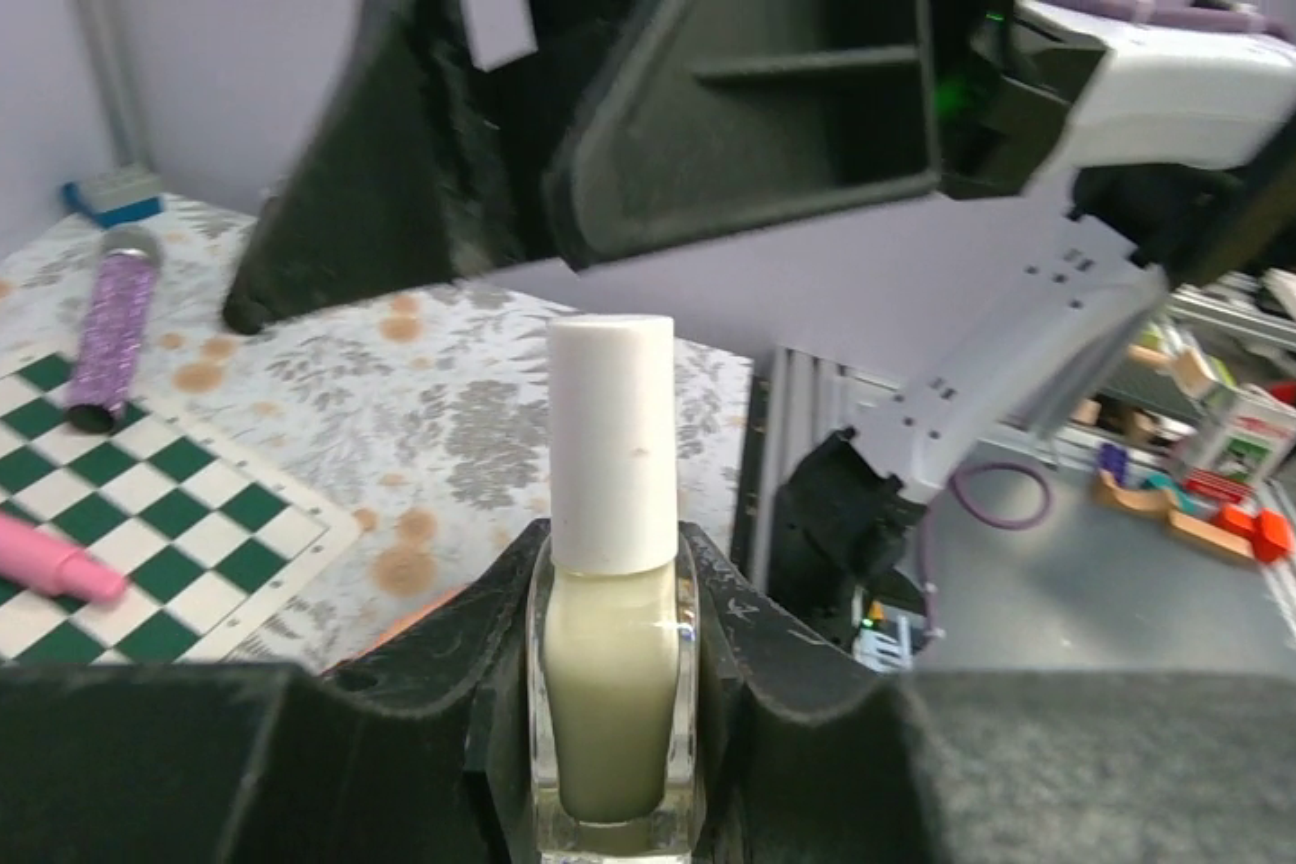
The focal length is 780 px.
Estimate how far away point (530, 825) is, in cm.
10.4
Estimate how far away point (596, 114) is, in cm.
9.9
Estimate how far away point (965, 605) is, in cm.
64.5
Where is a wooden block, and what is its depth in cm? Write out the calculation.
Location: (1194, 531)
Endpoints: (1166, 520), (1254, 557)
Size in pixels = sqrt((1254 - 1166)**2 + (557 - 520)**2) = 95 px
Actual size ~ 8.8 cm
Depth = focal length * actual size / size in pixels = 780 * 8.8 / 95 = 72.3 cm
